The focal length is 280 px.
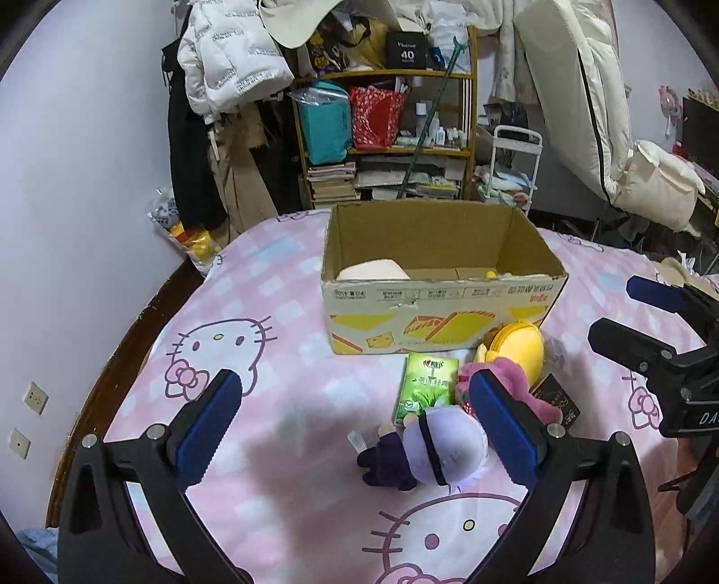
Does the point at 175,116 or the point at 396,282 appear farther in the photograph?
the point at 175,116

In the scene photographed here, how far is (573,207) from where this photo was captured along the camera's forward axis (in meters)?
1.171

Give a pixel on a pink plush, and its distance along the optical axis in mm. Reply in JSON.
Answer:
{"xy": [517, 382], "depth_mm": 197}

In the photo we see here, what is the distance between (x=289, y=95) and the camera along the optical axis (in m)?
0.778

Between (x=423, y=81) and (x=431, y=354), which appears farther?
(x=423, y=81)

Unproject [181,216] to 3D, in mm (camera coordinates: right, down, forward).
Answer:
(-668, -292, 887)

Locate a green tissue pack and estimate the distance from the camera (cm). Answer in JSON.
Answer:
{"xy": [427, 387], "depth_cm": 24.2}

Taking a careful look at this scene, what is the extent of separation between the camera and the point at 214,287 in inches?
16.88

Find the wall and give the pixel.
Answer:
[67,180]

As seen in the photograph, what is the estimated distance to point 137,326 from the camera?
2.894ft

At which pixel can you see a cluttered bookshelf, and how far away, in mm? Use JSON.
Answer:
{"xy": [391, 135], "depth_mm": 936}

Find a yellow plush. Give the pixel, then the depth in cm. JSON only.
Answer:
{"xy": [519, 348], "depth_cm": 23.3}

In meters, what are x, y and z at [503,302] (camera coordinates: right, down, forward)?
(0.141, 0.009, 0.237)

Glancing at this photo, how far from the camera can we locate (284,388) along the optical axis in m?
0.275

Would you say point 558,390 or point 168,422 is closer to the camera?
point 558,390

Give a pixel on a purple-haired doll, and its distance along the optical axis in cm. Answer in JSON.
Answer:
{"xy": [442, 445], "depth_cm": 17.5}

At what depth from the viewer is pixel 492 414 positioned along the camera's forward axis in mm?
84

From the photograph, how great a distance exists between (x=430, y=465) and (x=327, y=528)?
0.349 ft

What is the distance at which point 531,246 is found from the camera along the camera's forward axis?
283 mm

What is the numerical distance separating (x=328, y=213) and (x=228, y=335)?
0.344m

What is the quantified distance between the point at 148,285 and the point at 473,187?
142.5 centimetres

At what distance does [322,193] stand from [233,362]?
93.6 centimetres

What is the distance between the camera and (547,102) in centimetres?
68.5
